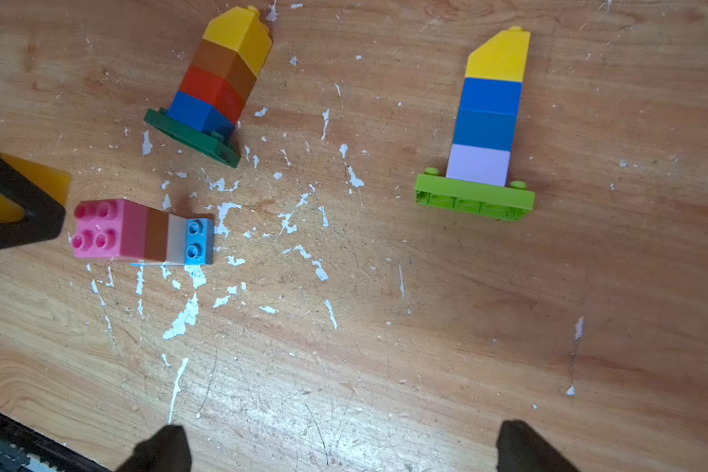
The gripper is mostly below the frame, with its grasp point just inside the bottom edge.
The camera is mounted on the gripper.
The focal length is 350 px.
Question: The yellow lego brick located at <498, 60>: how do the jaws need to move on all three axes to get there, in cm? Answer in JSON. Count right and down and forward as positive.
Answer: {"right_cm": 8.9, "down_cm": -8.7, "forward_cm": 16.3}

Question: Report fingertip-to-pink brick located at <111, 222> range. (Unit: cm) Answer in JSON.
Answer: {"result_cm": 18.1}

